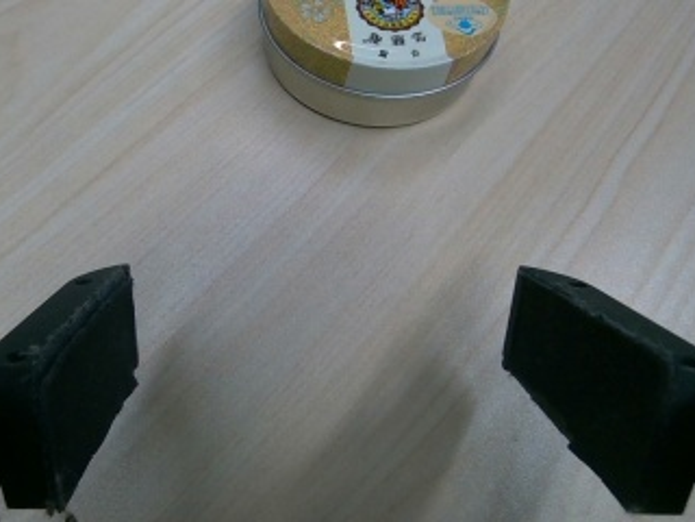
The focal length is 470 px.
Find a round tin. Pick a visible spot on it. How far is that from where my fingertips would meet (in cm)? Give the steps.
Where the fingertips would meet: at (320, 292), depth ≈ 11.4 cm
Round tin: at (374, 59), depth ≈ 12.0 cm
Forward = object depth - fingertip depth = 12.0 - 11.4 = 0.6 cm
Right of the fingertips ≈ 1.4 cm
Down from the fingertips ≈ -5.9 cm
Total distance = √(forward² + right² + down²) = √(0.6² + 1.4² + (-5.9)²) = 6.1 cm
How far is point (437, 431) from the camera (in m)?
0.109
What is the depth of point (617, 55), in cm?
15.5
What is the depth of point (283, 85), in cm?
14.4
